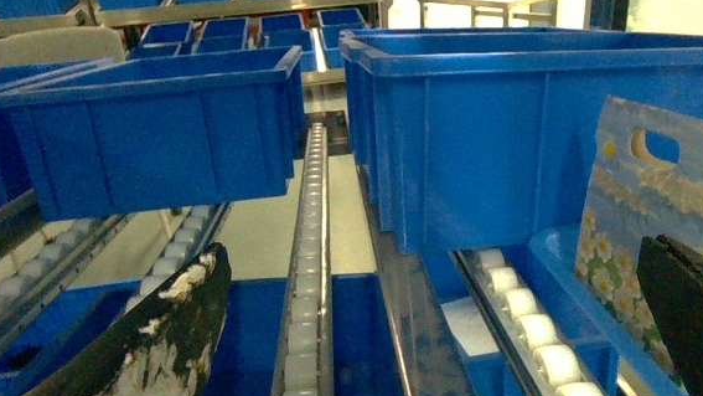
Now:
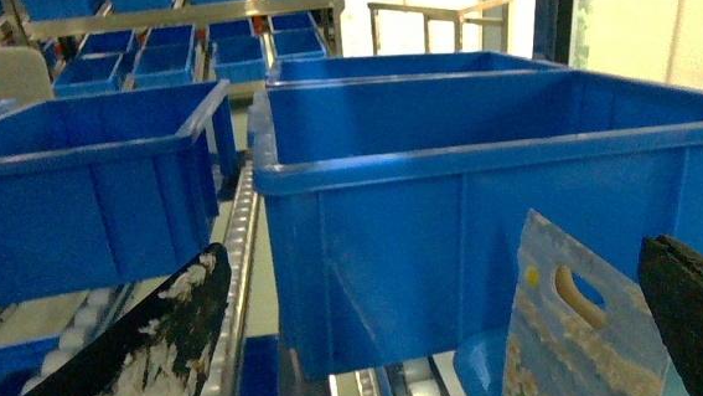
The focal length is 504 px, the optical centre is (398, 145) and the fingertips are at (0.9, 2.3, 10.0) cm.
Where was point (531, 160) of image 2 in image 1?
[605, 65]
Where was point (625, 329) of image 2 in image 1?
[698, 158]
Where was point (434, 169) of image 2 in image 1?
[523, 66]
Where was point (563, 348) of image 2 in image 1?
[638, 197]
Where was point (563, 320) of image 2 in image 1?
[639, 174]
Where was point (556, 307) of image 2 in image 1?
[632, 165]
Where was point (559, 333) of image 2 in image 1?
[635, 185]
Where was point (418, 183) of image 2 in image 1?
[508, 79]
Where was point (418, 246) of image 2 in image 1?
[504, 138]
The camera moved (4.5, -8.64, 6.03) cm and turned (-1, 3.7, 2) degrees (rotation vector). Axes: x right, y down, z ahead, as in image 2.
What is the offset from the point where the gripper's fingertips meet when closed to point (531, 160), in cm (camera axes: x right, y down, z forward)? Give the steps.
Match in image 1: (605, 65)
Lens distortion: small
Without the rotation = (605, 65) rotated by (1, -3.7, -2) degrees = (565, 51)
Shift in y = 51 − 160 = -109 px
Pixels from centre = 51 − 145 = -94 px
Depth = (focal length × move down − pixels from centre × move ahead) ÷ shift = (504 × (-8.64) − (-94) × 6.03) ÷ (-109) = (-4354.56 − (-566.82)) ÷ (-109) = -3787.74 ÷ (-109) = 34.7 cm
Right of the camera = (x − centre x) × depth ÷ focal length = (531 − 398) × 34.7 ÷ 504 = 9.2 cm
Down from the camera = (y − centre y) × depth ÷ focal length = (160 − 145) × 34.7 ÷ 504 = 1.0 cm
Offset = (right, down, depth) − fingertips = (9.2, 1.0, 34.7) − (0.9, 2.3, 10.0) = (8.3, -1.3, 24.7) cm
Would the fingertips close on that exact spot? no
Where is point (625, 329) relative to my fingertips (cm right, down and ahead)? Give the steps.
Match in image 1: (698, 158)
Lens distortion: small
Without the rotation = (698, 158) rotated by (1, -3.7, -2) degrees = (656, 139)
Shift in y = 139 − 329 = -190 px
Pixels from centre = 139 − 145 = -6 px
Depth = (focal length × move down − pixels from centre × move ahead) ÷ shift = (504 × (-8.64) − (-6) × 6.03) ÷ (-190) = (-4354.56 − (-36.18)) ÷ (-190) = -4318.38 ÷ (-190) = 22.7 cm
Right of the camera = (x − centre x) × depth ÷ focal length = (625 − 398) × 22.7 ÷ 504 = 10.2 cm
Down from the camera = (y − centre y) × depth ÷ focal length = (329 − 145) × 22.7 ÷ 504 = 8.3 cm
Offset = (right, down, depth) − fingertips = (10.2, 8.3, 22.7) − (0.9, 2.3, 10.0) = (9.3, 6.0, 12.7) cm
Would the fingertips close on that exact spot? no
